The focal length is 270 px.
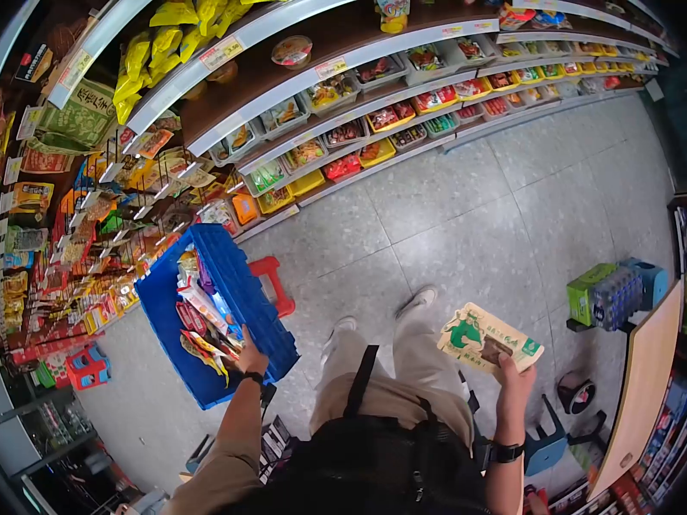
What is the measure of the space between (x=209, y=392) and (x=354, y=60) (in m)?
1.217

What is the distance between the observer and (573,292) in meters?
1.197

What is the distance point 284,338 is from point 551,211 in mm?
1670

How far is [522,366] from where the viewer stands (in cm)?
33.9

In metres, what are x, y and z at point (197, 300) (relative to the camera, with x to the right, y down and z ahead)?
(-0.474, 0.138, 0.759)

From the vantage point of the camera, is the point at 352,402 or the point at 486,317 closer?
the point at 486,317

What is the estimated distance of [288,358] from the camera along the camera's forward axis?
2.875 ft

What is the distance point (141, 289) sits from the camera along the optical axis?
2.736ft

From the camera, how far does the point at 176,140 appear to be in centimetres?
67.8

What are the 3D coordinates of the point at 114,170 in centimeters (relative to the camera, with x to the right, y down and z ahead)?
(-59.4, -23.3, 46.9)

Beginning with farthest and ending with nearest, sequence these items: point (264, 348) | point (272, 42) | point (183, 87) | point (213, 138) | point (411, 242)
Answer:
point (411, 242)
point (264, 348)
point (213, 138)
point (272, 42)
point (183, 87)

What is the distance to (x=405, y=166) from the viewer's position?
137.5cm

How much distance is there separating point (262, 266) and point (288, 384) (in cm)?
82.0

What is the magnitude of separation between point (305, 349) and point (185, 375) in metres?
0.896

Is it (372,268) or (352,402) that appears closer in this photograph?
(352,402)

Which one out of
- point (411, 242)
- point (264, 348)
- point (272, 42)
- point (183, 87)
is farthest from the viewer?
point (411, 242)

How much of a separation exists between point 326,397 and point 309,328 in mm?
1066

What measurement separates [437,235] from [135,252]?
176.4cm

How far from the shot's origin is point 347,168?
3.768 feet

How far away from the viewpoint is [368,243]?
1469mm

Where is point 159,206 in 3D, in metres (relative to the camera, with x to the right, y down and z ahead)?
(-0.957, -0.271, 1.119)

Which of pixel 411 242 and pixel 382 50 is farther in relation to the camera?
pixel 411 242

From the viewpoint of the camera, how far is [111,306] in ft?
5.223
